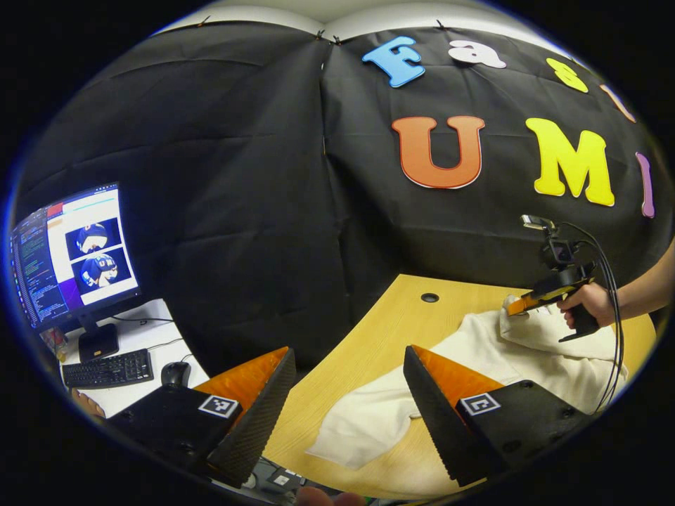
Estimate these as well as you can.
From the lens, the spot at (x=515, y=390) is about 54 millimetres away.
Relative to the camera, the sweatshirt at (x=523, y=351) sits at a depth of 276 millimetres.
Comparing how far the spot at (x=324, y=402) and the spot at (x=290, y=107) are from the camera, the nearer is the spot at (x=324, y=402).
